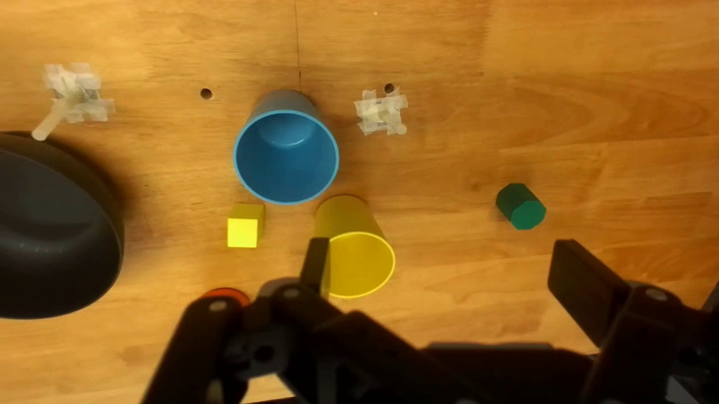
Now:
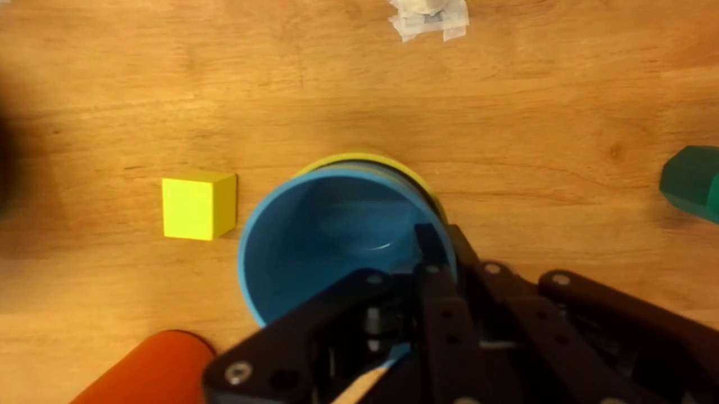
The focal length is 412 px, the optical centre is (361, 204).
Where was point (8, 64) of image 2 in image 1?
[113, 148]
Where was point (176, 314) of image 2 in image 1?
[223, 279]
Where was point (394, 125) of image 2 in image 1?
[357, 177]
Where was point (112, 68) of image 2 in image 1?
[184, 149]
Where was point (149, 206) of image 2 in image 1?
[207, 223]
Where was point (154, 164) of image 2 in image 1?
[211, 201]
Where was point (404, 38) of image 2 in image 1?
[365, 133]
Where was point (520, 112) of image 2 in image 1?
[427, 169]
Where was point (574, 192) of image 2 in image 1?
[452, 206]
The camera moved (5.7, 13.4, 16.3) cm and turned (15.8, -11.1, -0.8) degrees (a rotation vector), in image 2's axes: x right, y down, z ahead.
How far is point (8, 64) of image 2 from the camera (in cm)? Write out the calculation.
Match in image 1: (113, 148)
Lens distortion: small
With the camera's turn undone = (113, 148) rotated by (-15.8, 11.1, 0.8) degrees = (212, 260)
Parallax in x = 212 - 8 = 204 px
Pixels from centre = 212 - 361 = -149 px
Depth = (focal length * move right - pixels from centre * move ahead) / parallax = (412 * 5.7 - (-149) * 16.3) / 204 = (2348.4 - (-2428.7)) / 204 = 4777.1 / 204 = 23.4 cm
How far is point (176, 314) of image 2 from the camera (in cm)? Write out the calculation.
Match in image 1: (223, 279)
Lens distortion: small
With the camera's turn undone = (223, 279) rotated by (-15.8, 11.1, 0.8) degrees = (297, 398)
Parallax in x = 297 - 176 = 121 px
Pixels from centre = 297 - 361 = -64 px
Depth = (focal length * move right - pixels from centre * move ahead) / parallax = (412 * 5.7 - (-64) * 16.3) / 121 = (2348.4 - (-1043.2)) / 121 = 3391.6 / 121 = 28.0 cm
